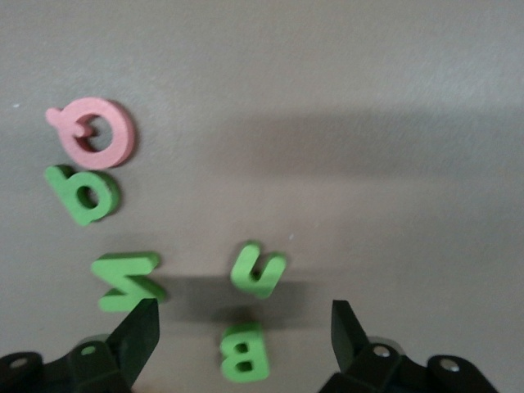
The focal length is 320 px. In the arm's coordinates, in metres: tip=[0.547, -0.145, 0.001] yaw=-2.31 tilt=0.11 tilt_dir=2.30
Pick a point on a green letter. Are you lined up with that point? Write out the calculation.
Green letter: pixel (242, 348)
Going straight down, the gripper lands at: (246, 309)
Offset right in the image ≈ -0.002 m
Offset up in the image ≈ -0.020 m
Image right, in the arm's axes = (cos(yaw), sin(yaw)) = (cos(-2.31), sin(-2.31)) = (-0.674, -0.739)
Image up, in the arm's axes = (-sin(yaw), cos(yaw)) = (0.739, -0.674)
Move = offset right × image right + offset up × image up = -0.002 × (-0.674, -0.739) + (-0.020) × (0.739, -0.674) = (-0.013, 0.015) m
Goal = tip + move = (0.547, -0.145) + (-0.013, 0.015) = (0.534, -0.130) m
Distance to move = √((-0.013)² + 0.015²) = 0.01985 m
Lined up (within 0.02 m)? 0.01985 < 0.02, so yes
